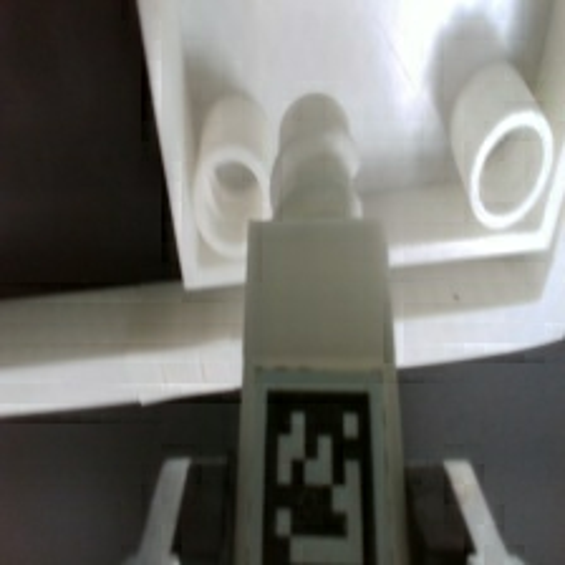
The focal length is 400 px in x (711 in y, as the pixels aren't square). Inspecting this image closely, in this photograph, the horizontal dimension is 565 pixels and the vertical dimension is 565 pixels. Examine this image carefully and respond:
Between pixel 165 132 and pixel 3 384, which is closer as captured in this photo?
pixel 165 132

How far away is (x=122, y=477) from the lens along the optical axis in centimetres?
28.7

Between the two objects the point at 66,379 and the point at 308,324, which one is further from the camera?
the point at 66,379

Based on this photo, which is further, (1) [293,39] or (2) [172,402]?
(2) [172,402]

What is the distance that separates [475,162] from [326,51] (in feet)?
0.22

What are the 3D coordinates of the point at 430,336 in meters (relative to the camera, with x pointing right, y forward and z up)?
(0.072, 0.201, -0.017)

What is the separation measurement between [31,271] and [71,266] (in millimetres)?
22

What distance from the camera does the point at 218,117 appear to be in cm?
16.9

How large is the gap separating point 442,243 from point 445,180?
1.00 inches

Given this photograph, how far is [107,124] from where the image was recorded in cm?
18.2

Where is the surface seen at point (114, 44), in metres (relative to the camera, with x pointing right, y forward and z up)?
(-0.072, 0.168, 0.055)

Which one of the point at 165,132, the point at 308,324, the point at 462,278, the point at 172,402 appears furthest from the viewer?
the point at 172,402

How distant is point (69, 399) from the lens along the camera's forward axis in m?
0.21

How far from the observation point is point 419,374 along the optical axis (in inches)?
10.11

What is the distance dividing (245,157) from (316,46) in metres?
0.04

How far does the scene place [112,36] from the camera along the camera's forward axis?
0.547 feet

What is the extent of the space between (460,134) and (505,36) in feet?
0.10

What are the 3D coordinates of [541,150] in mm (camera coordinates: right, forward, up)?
(104, 163, 30)

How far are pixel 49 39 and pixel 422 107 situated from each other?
0.532 ft

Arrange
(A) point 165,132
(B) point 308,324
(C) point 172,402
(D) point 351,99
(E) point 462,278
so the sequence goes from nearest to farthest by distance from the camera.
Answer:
(B) point 308,324, (A) point 165,132, (D) point 351,99, (E) point 462,278, (C) point 172,402

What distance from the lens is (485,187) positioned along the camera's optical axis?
0.577 ft

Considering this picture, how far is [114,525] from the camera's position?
31.2 centimetres

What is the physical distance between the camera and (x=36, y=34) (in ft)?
0.54
